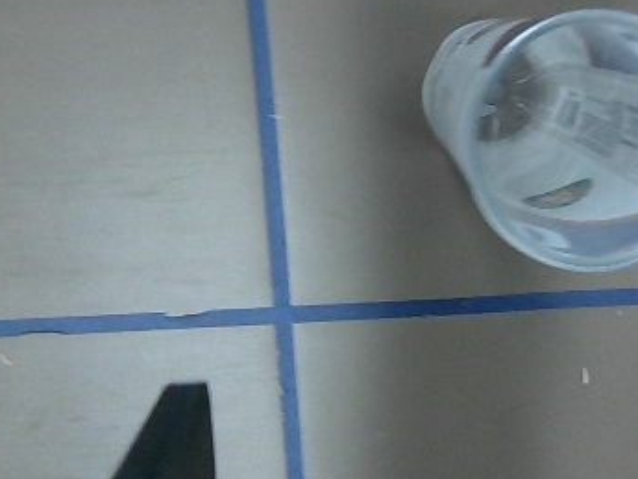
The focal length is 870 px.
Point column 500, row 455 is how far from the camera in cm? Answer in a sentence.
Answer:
I'd say 50.0 centimetres.
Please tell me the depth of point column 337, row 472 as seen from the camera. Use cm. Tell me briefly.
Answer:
Somewhere near 50.9 centimetres.
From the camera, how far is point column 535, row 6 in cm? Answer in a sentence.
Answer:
It's roughly 43.4 centimetres from the lens.
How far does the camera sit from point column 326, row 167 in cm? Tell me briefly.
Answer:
Close to 46.3 centimetres.
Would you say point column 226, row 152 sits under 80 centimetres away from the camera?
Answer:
yes
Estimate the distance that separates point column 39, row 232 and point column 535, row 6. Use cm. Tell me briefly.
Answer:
Best guess: 28.9 centimetres.
